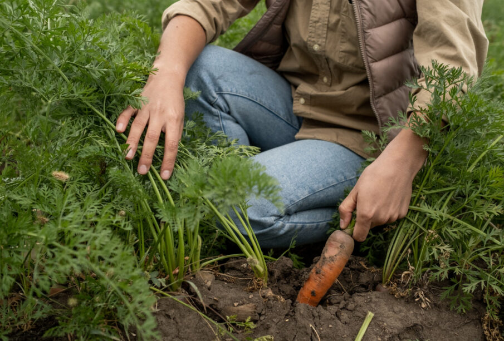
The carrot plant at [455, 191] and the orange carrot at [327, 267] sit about twenty-three centimetres from each other.
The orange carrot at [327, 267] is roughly four centimetres across.
